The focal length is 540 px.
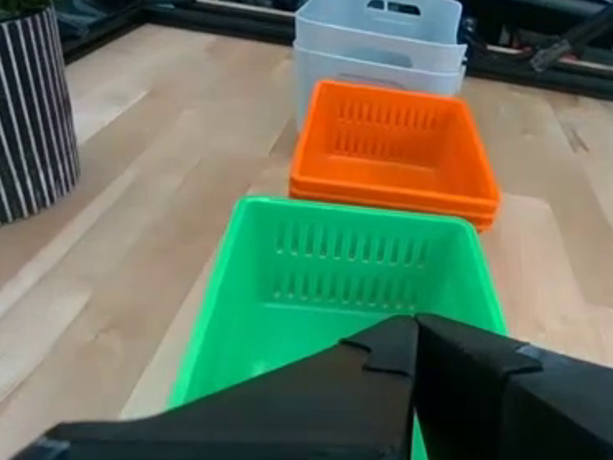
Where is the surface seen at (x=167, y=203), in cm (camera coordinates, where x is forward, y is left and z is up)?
(39.7, 9.8, 1.9)

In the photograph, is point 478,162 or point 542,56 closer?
point 478,162

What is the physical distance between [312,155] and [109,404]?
0.207 meters

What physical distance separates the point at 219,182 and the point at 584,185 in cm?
32.6

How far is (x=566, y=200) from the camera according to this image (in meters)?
0.443

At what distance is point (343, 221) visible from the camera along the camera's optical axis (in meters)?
0.272

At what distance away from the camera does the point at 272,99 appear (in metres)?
0.568

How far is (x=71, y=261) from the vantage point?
336mm

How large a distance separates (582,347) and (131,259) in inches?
11.08

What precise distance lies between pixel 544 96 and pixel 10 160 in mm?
594

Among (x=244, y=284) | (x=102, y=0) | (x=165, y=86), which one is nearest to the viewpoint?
(x=244, y=284)

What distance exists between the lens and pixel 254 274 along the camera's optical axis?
281 mm

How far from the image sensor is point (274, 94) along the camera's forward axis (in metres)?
0.581

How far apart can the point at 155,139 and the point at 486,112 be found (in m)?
0.359

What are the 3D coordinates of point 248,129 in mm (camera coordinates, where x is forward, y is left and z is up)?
(504, 52, 92)

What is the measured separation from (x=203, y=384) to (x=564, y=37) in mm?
681

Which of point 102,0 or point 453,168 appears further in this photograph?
point 102,0

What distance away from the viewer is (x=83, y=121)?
48.9 centimetres

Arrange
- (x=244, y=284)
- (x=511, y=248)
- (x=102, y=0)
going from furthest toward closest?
(x=102, y=0), (x=511, y=248), (x=244, y=284)

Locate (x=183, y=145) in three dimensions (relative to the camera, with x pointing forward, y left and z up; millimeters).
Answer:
(469, 102, 71)

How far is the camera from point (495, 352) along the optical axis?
6.7cm

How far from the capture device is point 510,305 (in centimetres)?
32.9

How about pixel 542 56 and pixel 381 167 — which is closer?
pixel 381 167
